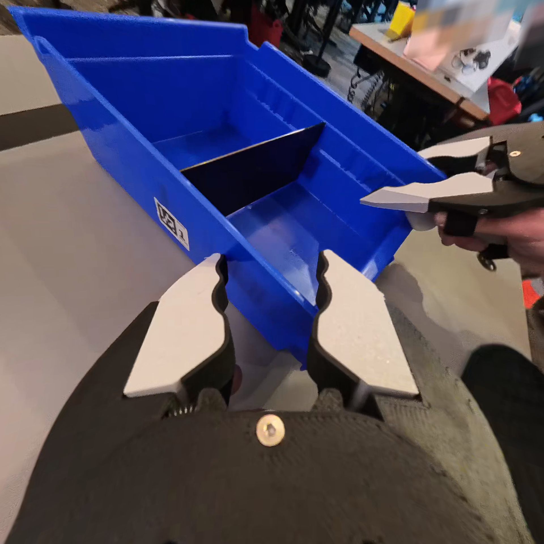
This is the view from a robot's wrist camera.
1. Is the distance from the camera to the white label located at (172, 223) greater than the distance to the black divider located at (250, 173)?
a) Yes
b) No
b
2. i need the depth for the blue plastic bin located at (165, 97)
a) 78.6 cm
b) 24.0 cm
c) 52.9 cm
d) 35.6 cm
b
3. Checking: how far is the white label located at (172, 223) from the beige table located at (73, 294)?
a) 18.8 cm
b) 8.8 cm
b
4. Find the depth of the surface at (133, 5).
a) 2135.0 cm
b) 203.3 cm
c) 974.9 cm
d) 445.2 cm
b
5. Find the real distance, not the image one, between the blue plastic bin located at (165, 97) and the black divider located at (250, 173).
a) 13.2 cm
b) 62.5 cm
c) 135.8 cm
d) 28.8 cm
a
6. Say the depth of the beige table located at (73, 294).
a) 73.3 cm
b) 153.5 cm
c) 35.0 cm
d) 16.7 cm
d
